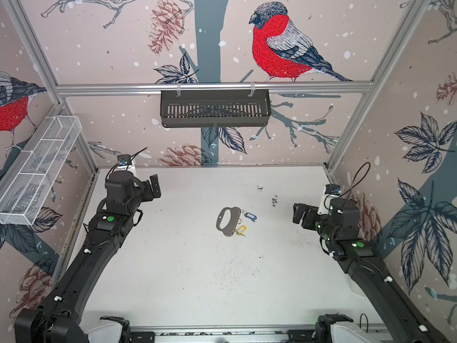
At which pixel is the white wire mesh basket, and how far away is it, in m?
(21, 203), 0.719 m
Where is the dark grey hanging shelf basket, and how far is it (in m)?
(178, 109), 0.973 m
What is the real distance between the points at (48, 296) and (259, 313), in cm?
63.5
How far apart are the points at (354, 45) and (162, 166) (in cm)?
92.7
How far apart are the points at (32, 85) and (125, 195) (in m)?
0.615
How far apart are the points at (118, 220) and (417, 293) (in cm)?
91.6
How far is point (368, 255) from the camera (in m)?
0.551
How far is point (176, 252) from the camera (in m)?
0.979
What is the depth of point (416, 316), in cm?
43.5
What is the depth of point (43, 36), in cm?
83.7
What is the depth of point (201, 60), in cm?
92.4
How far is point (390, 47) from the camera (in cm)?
84.5
